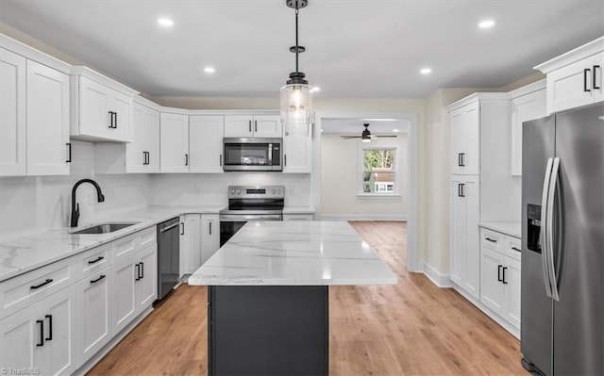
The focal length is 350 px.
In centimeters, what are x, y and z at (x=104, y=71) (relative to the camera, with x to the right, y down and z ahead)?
(-217, -129, 380)

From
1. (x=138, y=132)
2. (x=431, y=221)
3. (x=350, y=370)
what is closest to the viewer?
(x=350, y=370)

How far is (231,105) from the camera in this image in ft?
16.7

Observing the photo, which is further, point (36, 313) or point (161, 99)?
point (161, 99)

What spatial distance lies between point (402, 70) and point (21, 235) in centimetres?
373

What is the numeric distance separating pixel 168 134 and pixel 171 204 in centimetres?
109

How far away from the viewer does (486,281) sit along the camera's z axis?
3.45 metres

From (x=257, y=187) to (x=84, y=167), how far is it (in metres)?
2.24

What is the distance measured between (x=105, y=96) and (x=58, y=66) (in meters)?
0.54

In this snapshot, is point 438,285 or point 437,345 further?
point 438,285

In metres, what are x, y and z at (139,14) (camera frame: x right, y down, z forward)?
(-1.15, -1.23, 2.44)

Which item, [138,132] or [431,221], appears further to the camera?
[431,221]

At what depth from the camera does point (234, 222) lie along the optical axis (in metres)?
4.48

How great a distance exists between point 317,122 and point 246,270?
12.2 ft

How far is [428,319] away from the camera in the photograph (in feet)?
11.0

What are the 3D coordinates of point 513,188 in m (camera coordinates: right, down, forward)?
(2.27, 0.01, 3.71)

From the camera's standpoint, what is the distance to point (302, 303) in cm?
183

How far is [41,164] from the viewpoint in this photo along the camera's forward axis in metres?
2.39

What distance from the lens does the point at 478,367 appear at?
8.29ft

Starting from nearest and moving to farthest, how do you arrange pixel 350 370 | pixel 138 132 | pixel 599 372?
pixel 599 372
pixel 350 370
pixel 138 132

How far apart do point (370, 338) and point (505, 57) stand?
2.90m

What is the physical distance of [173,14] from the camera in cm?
245

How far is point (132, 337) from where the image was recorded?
2.97m
